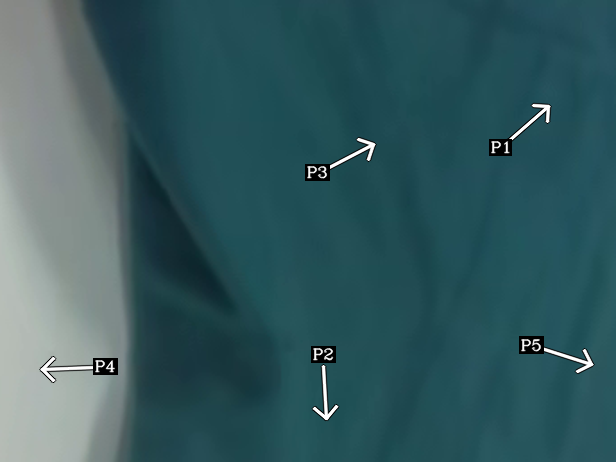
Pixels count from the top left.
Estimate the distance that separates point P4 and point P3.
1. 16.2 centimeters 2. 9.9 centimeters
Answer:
2
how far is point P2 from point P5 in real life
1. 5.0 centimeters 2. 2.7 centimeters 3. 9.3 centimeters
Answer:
3
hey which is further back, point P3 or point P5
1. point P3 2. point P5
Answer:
2
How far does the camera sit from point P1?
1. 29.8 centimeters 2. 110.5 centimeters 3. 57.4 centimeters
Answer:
1
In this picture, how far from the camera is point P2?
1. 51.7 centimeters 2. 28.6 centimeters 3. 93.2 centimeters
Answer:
2
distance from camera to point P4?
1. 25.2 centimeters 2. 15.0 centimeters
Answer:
1
